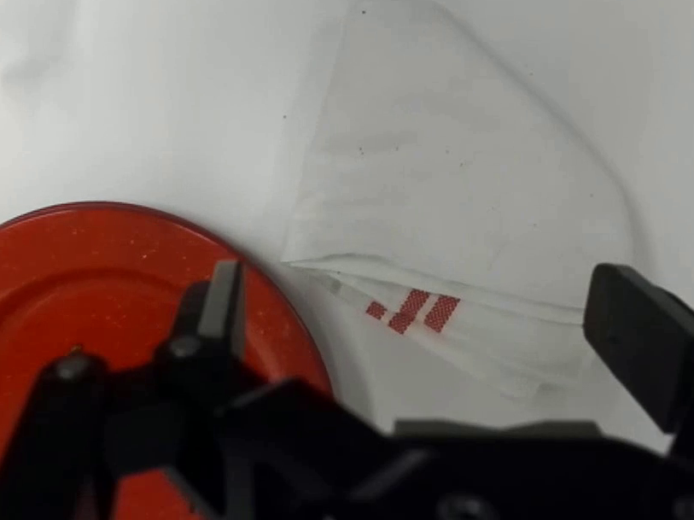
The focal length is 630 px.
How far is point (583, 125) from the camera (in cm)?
34.2
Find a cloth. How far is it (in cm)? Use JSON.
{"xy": [465, 153], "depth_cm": 34.9}
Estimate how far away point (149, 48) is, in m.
0.362
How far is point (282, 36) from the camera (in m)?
0.354
